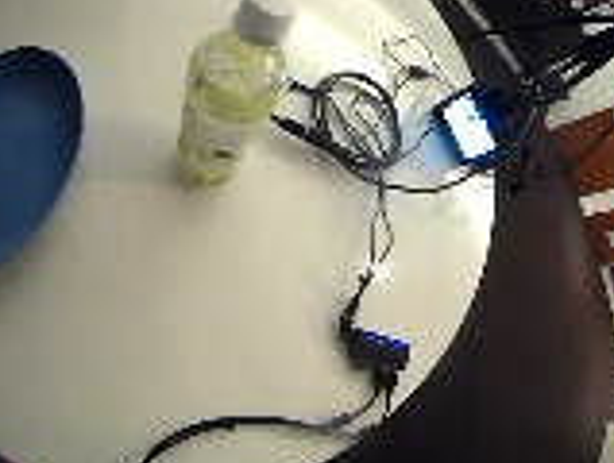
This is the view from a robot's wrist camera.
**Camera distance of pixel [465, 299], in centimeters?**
The depth is 45.0 centimeters.

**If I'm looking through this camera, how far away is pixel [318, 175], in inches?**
The depth is 14.6 inches.

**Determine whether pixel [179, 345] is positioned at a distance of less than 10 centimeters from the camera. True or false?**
False.

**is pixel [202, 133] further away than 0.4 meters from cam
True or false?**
False.

